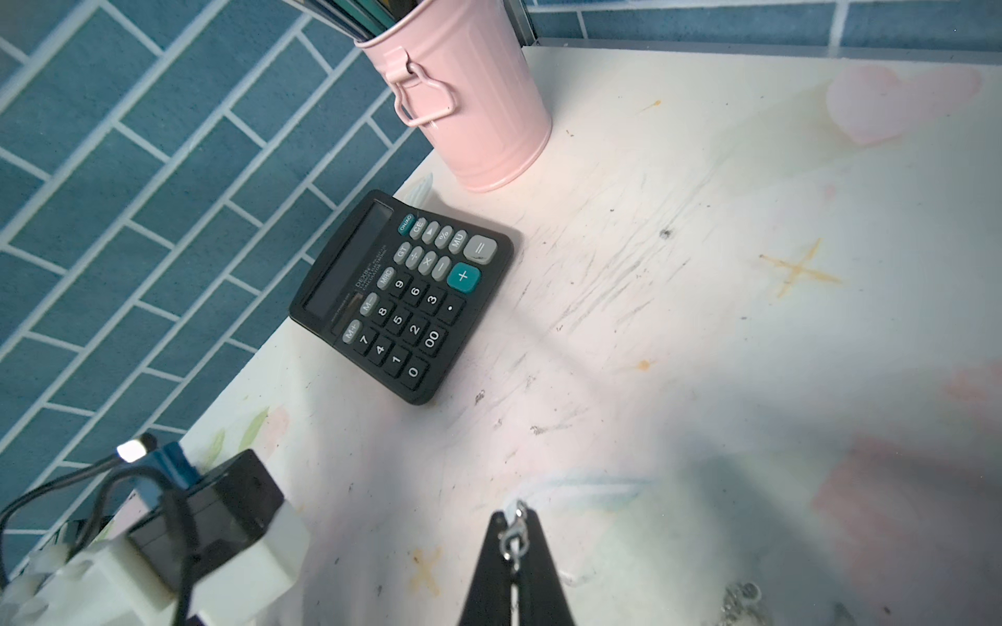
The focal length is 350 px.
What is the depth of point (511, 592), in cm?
7.4
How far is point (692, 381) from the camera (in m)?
0.16
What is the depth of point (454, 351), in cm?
21.4
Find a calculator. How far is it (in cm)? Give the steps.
Pixel: (398, 288)
Opposite edges: (354, 362), (442, 215)
Size in the image = √((442 - 354)² + (362 - 215)²) = 171 px
Physical size ≈ 11.5 cm
Distance = focal length × physical size / size in the image = 350 × 11.5 / 171 = 23.5 cm
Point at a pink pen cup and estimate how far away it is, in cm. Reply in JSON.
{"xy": [450, 61], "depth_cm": 20.2}
